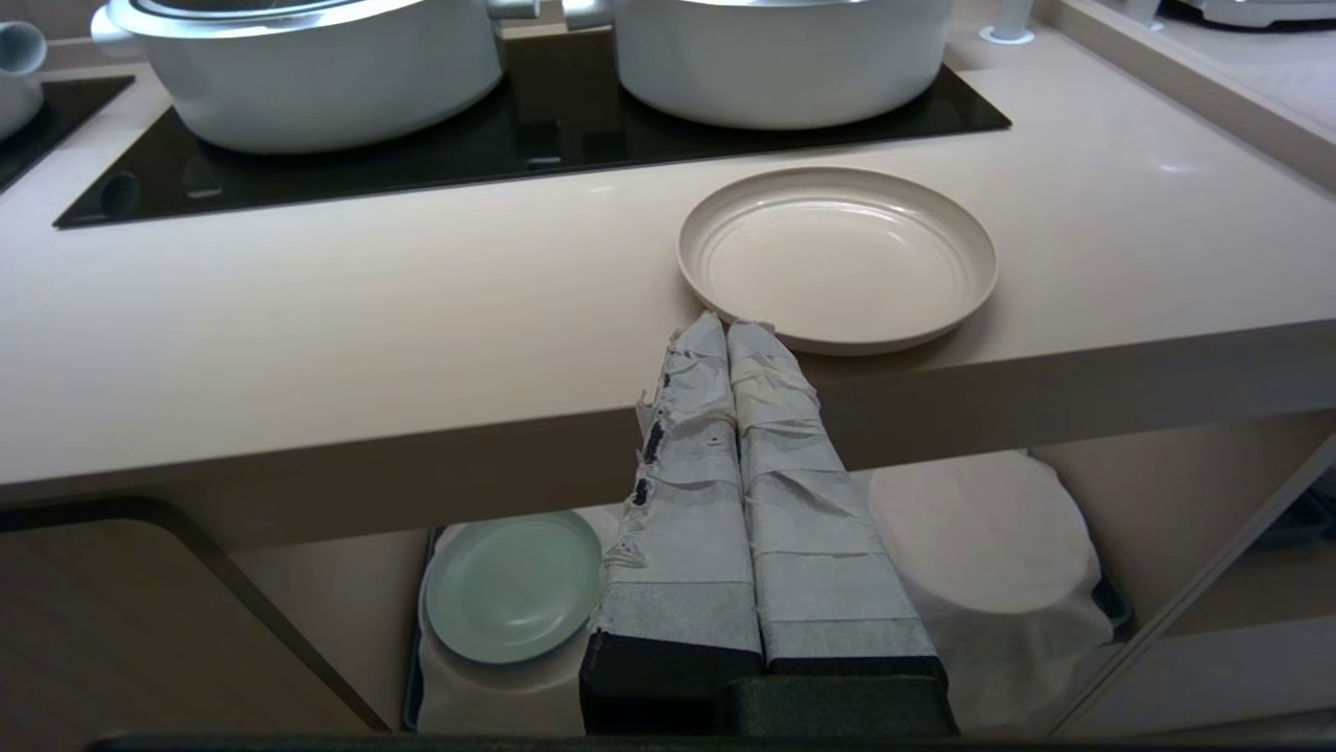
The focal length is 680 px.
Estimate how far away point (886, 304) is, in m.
0.426
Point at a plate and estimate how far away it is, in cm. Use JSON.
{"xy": [828, 252], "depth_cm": 46.8}
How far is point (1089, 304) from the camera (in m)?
0.420
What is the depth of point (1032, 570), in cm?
74.3
